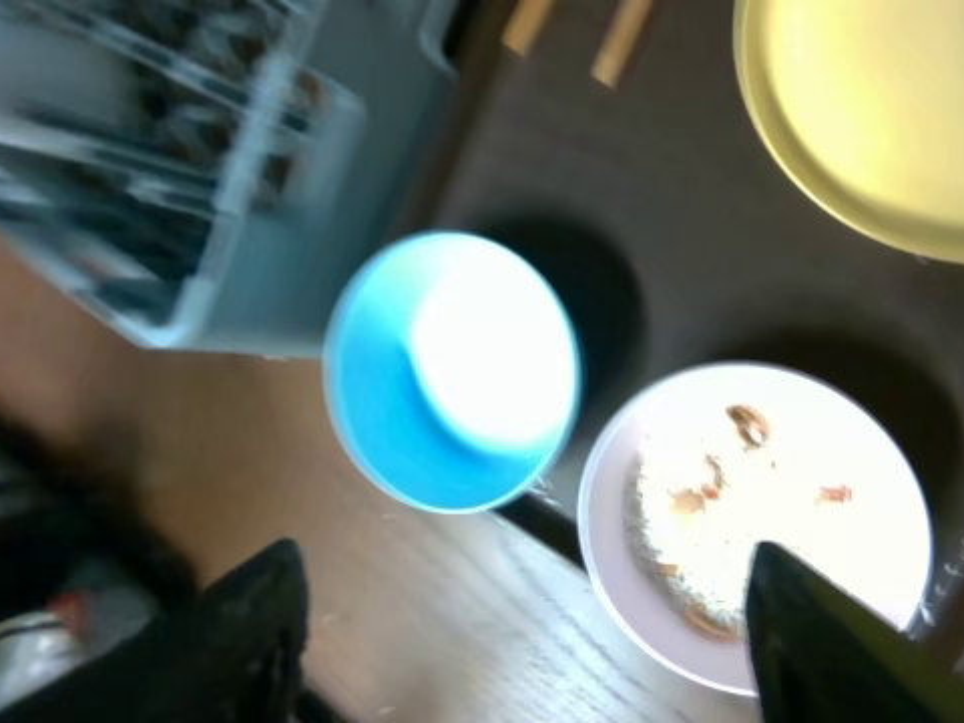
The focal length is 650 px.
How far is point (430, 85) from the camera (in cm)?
30.7
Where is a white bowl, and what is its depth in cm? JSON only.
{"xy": [868, 501], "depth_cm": 25.5}
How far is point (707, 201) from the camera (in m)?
0.279
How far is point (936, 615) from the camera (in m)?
0.249
